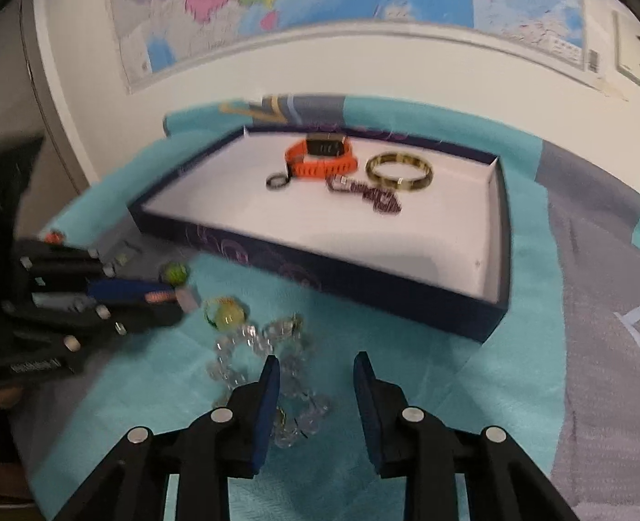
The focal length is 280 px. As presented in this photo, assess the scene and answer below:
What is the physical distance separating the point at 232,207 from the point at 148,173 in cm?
23.1

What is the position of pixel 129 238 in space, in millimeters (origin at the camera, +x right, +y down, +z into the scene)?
(-187, -27, 231)

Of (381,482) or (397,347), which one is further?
(397,347)

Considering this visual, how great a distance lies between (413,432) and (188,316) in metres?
0.14

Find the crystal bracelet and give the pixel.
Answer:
(263, 348)

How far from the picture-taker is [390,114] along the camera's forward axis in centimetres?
31.2

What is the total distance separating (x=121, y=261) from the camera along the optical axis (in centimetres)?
20.7

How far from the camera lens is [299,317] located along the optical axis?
5.85 inches

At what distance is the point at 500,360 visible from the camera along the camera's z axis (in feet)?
0.38

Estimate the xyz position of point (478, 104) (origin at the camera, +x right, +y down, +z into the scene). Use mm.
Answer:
(187, -191, 258)

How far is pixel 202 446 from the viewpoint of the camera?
0.181 feet

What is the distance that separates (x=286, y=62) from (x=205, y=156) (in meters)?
0.20

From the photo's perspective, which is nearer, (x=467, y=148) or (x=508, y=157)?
(x=467, y=148)

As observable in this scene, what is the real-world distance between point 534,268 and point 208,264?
9.06 inches

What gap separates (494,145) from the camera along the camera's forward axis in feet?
0.86

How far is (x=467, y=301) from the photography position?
0.11 meters

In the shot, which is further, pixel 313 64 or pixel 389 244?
pixel 313 64

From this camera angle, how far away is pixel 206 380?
12.7 cm
